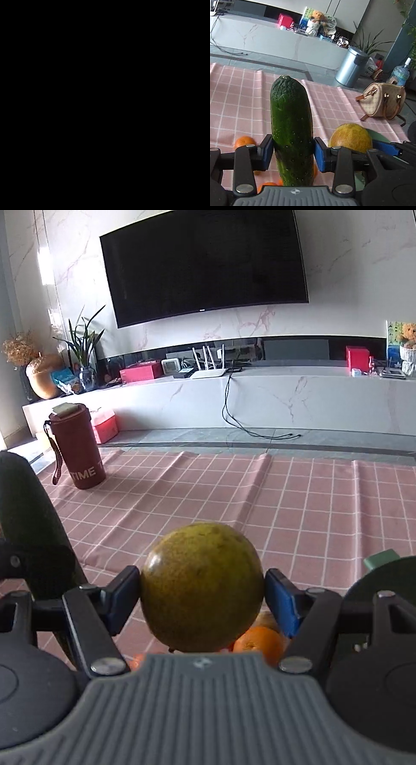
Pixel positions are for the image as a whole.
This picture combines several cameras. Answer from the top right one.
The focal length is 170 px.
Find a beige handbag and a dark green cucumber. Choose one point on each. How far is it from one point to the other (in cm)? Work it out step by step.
Beige handbag: pixel (382, 102), depth: about 56.9 cm
Dark green cucumber: pixel (291, 129), depth: about 12.7 cm
Gap in the image plane: about 32.7 cm
Depth gap = 56.9 - 12.7 = 44.2 cm
Distance = sqrt(gap in the image plane^2 + depth gap^2) = sqrt(32.7^2 + 44.2^2) = 55.0 cm
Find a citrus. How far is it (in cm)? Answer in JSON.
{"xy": [351, 138], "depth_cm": 18.8}
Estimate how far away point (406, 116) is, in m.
1.790
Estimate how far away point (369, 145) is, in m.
0.190
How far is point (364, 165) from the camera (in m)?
0.084
